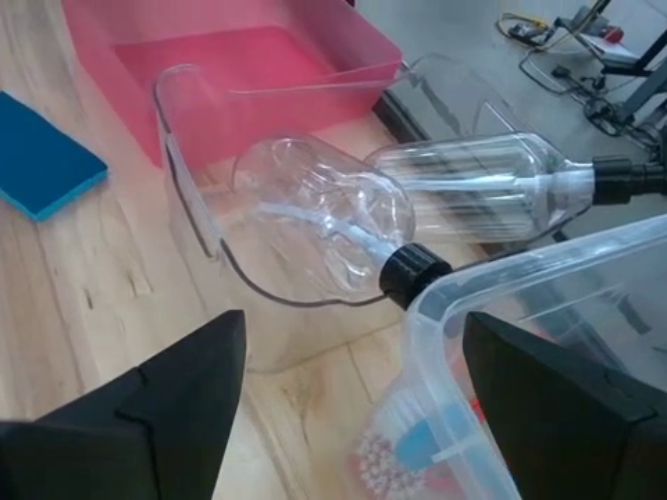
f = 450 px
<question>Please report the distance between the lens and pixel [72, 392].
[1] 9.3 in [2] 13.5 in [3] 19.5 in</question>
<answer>[1] 9.3 in</answer>
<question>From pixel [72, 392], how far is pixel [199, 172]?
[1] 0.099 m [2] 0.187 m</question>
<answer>[2] 0.187 m</answer>
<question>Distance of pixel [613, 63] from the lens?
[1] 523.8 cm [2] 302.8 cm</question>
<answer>[2] 302.8 cm</answer>
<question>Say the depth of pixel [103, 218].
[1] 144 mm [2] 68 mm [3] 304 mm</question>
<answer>[3] 304 mm</answer>
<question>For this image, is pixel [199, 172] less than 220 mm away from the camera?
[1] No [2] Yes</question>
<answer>[1] No</answer>
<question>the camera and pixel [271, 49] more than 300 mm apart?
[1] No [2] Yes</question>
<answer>[2] Yes</answer>
